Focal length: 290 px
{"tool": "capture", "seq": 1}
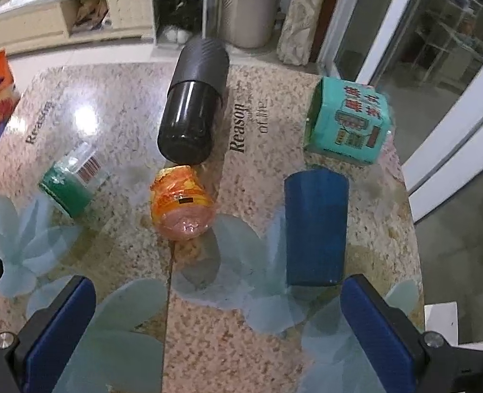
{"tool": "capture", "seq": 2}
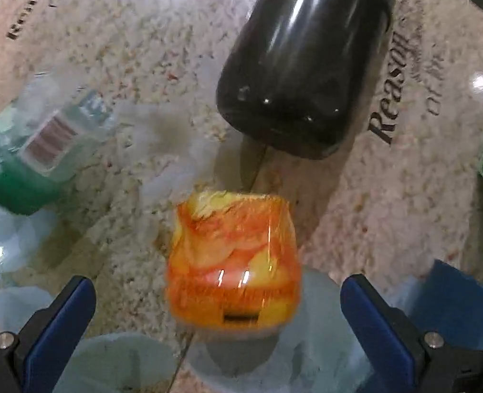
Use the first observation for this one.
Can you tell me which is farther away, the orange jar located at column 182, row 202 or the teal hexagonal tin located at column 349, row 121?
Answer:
the teal hexagonal tin
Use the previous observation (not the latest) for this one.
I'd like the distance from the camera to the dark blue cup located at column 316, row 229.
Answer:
29.1 cm
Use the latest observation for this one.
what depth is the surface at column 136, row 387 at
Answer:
15.9 cm
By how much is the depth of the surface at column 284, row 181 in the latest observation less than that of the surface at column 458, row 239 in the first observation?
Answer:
99.4 cm
